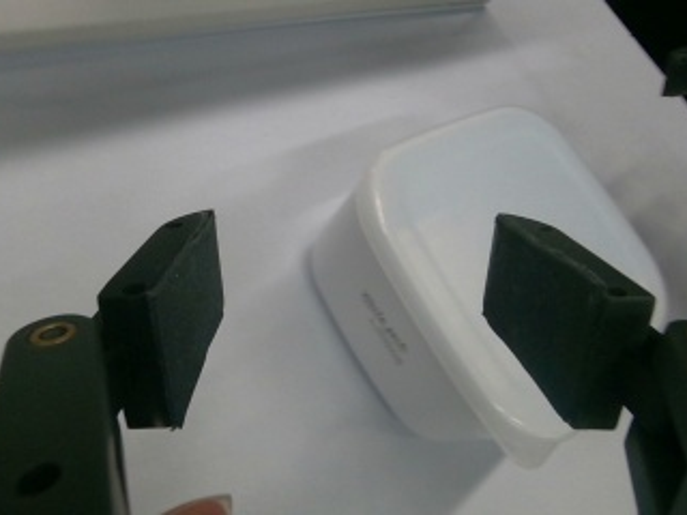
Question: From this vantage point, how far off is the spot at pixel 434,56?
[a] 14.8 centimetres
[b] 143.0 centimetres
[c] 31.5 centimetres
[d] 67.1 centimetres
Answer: c

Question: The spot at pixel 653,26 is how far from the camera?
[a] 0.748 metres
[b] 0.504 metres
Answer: b

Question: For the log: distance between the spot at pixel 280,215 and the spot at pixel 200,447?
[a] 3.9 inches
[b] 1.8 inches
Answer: a

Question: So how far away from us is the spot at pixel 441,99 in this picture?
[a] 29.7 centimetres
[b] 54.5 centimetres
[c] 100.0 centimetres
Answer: a

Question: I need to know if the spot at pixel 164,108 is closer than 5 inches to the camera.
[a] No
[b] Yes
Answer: a

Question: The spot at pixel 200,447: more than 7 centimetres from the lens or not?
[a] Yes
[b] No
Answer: a

